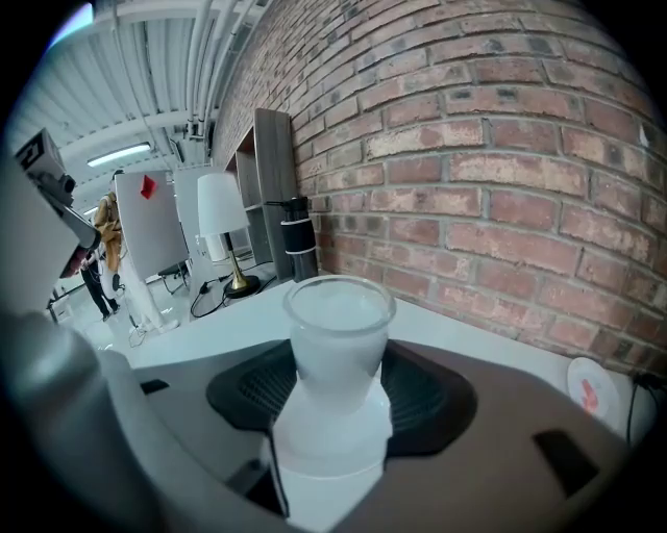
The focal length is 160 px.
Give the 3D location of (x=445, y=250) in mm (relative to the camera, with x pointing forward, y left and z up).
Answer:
(259, -201, 27)

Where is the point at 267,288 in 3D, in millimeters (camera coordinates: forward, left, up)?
(506, 237, -81)

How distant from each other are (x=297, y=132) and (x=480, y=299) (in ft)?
2.252

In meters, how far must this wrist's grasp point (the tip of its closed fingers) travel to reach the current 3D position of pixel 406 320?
0.253

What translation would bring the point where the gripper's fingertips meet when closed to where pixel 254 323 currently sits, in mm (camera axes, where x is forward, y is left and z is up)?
(217, 181, -80)

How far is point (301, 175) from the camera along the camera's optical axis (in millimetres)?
496

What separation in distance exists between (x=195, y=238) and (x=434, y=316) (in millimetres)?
1339

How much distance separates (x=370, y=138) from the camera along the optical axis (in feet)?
0.937

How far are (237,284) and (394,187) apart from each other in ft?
1.770

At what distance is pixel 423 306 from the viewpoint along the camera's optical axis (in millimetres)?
324

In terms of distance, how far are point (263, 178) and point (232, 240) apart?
87.6cm

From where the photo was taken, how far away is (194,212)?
109.5cm

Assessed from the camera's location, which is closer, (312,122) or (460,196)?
(460,196)

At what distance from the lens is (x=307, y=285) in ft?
0.285

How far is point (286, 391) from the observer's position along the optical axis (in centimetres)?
7.7

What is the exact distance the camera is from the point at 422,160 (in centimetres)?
23.4

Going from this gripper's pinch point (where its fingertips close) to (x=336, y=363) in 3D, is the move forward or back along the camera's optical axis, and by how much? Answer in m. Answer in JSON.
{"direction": "back", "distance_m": 0.039}

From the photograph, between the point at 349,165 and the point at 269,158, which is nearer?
the point at 349,165

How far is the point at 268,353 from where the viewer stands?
7.2 centimetres

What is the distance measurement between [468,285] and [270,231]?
21.82 inches

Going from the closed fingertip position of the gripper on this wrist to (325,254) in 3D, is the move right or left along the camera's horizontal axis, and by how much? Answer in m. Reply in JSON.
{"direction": "left", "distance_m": 0.032}

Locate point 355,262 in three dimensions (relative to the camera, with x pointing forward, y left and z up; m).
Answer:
(0.440, -0.053, 0.006)

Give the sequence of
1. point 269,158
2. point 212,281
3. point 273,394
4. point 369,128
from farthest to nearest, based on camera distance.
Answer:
point 212,281 → point 269,158 → point 369,128 → point 273,394

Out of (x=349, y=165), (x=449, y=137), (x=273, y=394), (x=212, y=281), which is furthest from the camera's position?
(x=212, y=281)

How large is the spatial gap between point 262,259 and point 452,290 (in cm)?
76.2

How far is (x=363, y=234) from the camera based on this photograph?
1.283 feet

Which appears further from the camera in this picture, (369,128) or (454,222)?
(369,128)
